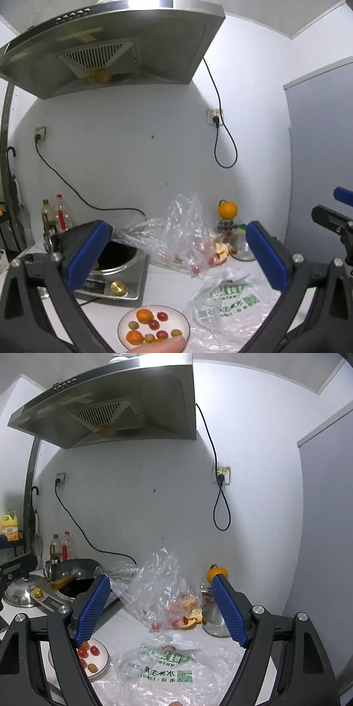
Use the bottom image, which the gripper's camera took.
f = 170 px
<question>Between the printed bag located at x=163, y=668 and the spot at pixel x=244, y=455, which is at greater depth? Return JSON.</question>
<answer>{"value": "spot at pixel x=244, y=455"}</answer>
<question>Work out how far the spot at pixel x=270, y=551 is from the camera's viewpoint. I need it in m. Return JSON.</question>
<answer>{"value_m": 0.782}</answer>
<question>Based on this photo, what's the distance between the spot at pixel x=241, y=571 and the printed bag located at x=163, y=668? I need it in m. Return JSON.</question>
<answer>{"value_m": 0.609}</answer>
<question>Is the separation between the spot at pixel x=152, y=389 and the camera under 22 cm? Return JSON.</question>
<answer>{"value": false}</answer>
